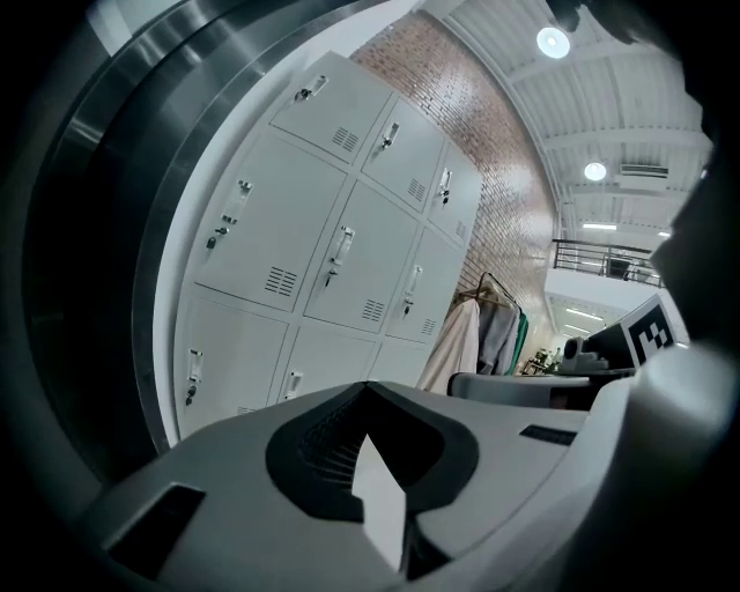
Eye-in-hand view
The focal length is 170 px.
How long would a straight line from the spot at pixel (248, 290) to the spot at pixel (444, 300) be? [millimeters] 700 mm
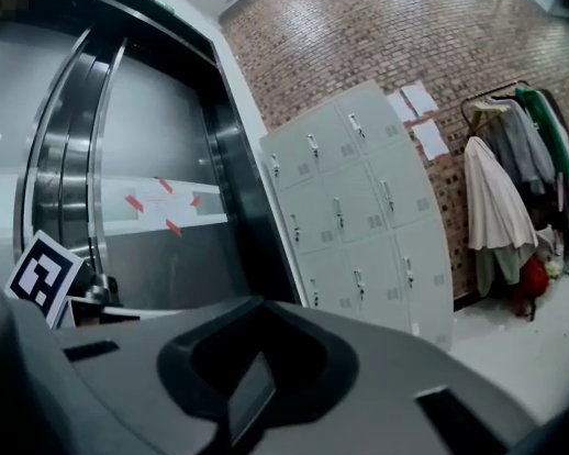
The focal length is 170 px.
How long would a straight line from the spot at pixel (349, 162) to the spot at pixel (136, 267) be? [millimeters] 1148 mm
